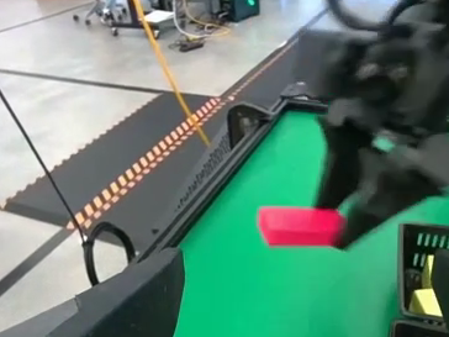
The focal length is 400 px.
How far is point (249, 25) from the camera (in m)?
4.262
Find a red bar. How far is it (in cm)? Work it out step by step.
Position in the image: (300, 227)
Edges: (258, 226), (343, 226)
Size in the image = 343 − 258 = 85 px
Physical size ≈ 6.0 cm
Depth = focal length × physical size / size in the image = 400 × 6.0 / 85 = 28.2 cm
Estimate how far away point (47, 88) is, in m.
3.103
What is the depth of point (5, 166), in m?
2.224
